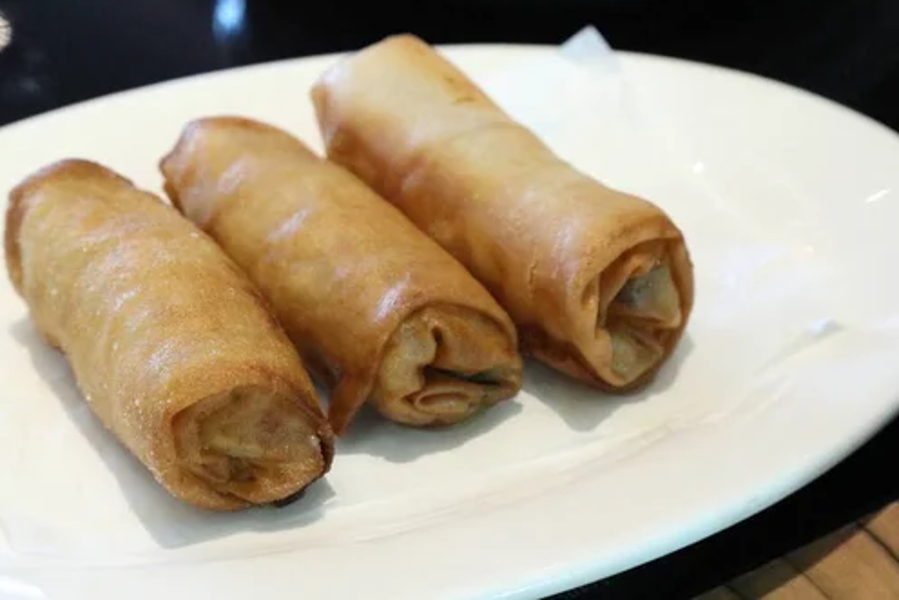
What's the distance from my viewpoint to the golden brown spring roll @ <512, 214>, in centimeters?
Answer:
34.7 centimeters.
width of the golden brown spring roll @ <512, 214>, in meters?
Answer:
0.035 meters.
